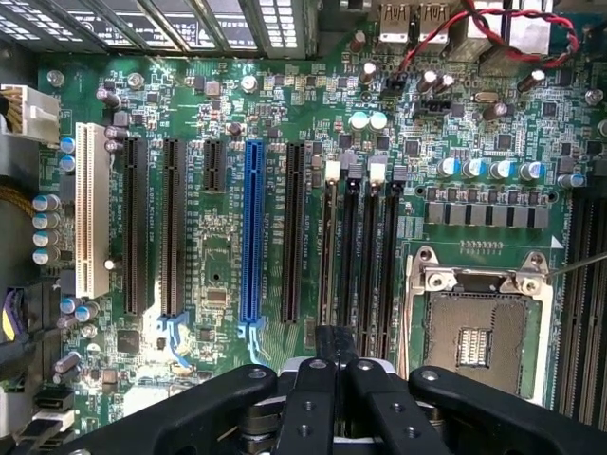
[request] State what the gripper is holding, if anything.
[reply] The gripper isn't visibly holding anything.
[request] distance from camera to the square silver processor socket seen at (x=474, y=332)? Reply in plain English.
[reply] About 19.0 centimetres.
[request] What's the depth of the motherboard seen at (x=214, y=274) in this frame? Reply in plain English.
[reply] 19.3 centimetres from the camera.
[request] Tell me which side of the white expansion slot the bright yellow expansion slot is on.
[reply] The brightly coloured slot is blue, not yellow; it's to the right.
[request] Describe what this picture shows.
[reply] A black gripper is positioned over a green computer motherboard with expansion slots, memory slots and a processor socket.
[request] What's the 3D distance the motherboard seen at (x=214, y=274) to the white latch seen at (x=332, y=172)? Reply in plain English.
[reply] Approximately 8.0 centimetres.
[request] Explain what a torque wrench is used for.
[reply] A torque wrench is used to tighten a bolt or nut to a specific torque.
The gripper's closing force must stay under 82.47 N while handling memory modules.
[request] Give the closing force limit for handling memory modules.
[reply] 82.47 N
